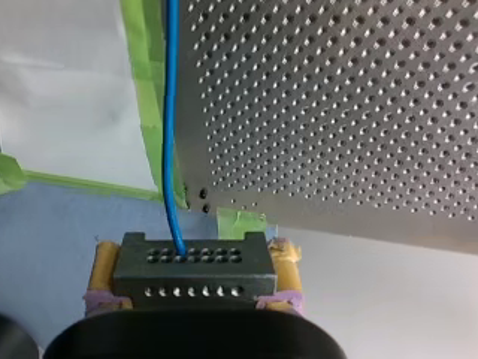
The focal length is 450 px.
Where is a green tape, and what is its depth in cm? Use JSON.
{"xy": [238, 222], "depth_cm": 64.3}
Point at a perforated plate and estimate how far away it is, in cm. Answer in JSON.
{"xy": [341, 115], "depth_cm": 46.2}
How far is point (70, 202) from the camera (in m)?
0.747
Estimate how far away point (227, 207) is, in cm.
62.6
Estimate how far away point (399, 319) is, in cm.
73.4
